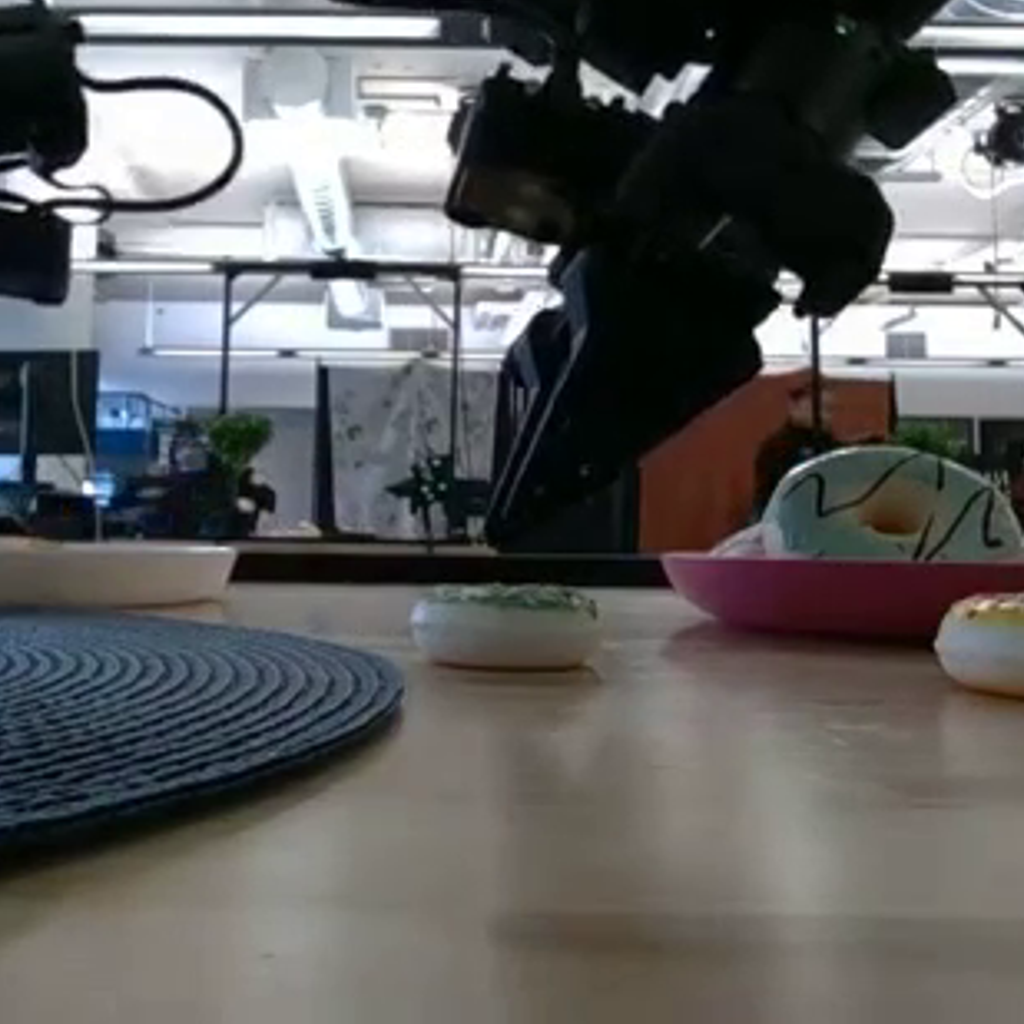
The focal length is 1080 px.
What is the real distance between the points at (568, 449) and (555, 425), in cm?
0.7
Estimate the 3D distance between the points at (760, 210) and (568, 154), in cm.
8.9
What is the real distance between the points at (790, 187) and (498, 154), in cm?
9.8
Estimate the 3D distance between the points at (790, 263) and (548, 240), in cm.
9.9
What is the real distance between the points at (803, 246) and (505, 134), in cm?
10.9
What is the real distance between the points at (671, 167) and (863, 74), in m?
0.14
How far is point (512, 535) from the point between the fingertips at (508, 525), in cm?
1.7
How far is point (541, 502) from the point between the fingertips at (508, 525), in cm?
2.2
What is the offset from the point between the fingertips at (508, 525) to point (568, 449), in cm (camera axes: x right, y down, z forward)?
1.5, -2.3, -1.9
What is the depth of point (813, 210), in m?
0.26
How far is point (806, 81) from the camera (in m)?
0.34
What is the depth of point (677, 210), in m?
0.33
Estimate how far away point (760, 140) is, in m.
0.26
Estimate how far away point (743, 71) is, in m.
0.35
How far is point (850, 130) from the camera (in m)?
0.35
